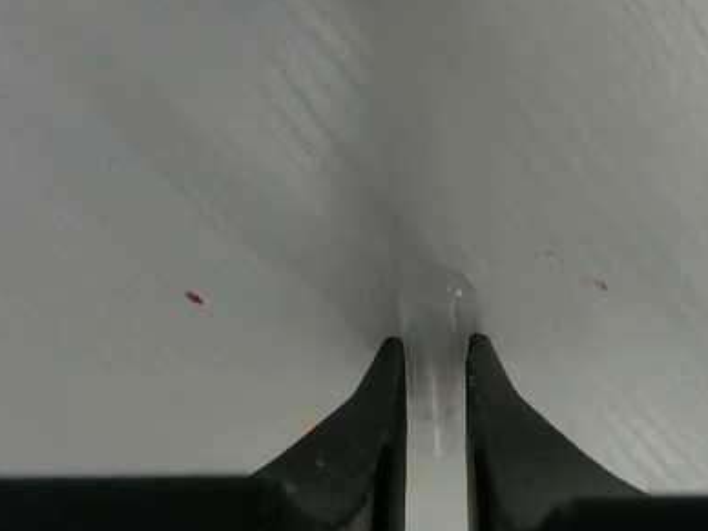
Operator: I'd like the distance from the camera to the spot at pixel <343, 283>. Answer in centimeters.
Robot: 14.5
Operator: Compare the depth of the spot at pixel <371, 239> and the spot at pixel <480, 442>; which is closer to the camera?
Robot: spot at pixel <480, 442>
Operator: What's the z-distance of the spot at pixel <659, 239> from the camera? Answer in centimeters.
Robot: 13.0
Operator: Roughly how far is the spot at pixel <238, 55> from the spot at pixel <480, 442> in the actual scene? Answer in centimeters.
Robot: 7.7
